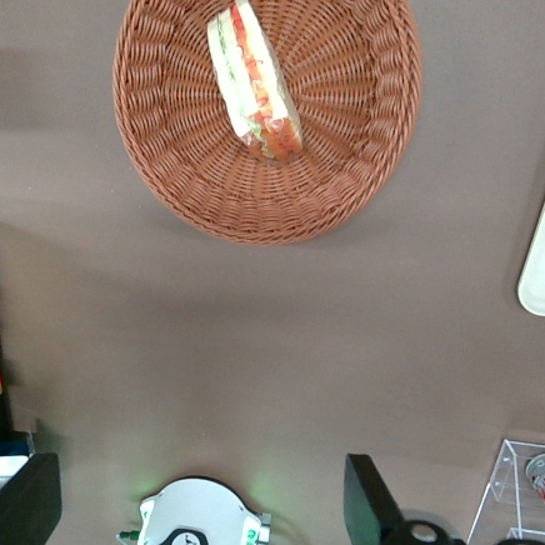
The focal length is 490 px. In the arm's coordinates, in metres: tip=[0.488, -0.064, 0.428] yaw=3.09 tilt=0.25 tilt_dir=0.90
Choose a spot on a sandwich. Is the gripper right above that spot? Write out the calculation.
Sandwich: pixel (261, 113)
Where the gripper would land: (281, 224)
Gap right in the image ≈ -0.013 m
Gap up in the image ≈ 0.111 m
Image right, in the arm's axes = (cos(yaw), sin(yaw)) = (cos(3.09), sin(3.09)) = (-0.999, 0.052)
Image up, in the arm's axes = (-sin(yaw), cos(yaw)) = (-0.052, -0.999)
Move = gap right × image right + gap up × image up = -0.013 × (-0.999, 0.052) + 0.111 × (-0.052, -0.999) = (0.007, -0.112) m
Goal = tip + move = (0.488, -0.064) + (0.007, -0.112) = (0.495, -0.176) m
Length of the move = √(0.007² + (-0.112)²) = 0.112 m
Lined up (within 0.02 m)? 0.112 ≥ 0.02, so no
